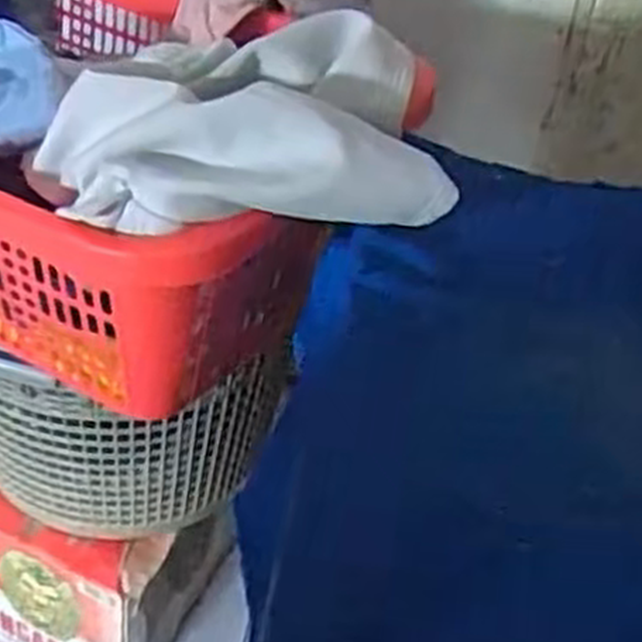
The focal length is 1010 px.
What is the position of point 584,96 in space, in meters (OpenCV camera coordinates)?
(0.367, -0.314, 1.418)

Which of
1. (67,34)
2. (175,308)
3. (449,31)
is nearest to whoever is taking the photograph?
(175,308)

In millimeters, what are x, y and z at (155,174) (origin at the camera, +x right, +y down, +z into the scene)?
(-109, -97, 654)

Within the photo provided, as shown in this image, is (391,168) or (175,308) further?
(175,308)

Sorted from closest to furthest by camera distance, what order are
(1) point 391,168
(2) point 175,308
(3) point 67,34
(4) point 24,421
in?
(1) point 391,168, (2) point 175,308, (4) point 24,421, (3) point 67,34

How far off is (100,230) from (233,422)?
442 millimetres

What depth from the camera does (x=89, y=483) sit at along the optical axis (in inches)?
42.04

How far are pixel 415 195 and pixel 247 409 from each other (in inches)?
17.57

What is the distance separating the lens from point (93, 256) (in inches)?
26.29

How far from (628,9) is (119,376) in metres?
0.894

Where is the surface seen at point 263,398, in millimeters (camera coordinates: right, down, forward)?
(-60, 79, 1040)

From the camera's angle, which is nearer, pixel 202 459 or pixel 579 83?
pixel 202 459

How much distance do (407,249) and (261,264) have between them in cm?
13.0

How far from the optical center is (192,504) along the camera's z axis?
3.681 feet

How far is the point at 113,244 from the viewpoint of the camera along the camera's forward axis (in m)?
0.650

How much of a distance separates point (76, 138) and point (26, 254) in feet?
0.303

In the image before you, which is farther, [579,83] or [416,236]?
[579,83]

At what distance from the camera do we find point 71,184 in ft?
2.362

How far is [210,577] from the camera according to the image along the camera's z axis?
4.597 feet

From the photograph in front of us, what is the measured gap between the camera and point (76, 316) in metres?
0.748

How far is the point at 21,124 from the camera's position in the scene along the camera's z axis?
30.49 inches

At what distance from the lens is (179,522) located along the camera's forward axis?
113.4 cm

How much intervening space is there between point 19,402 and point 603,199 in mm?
572
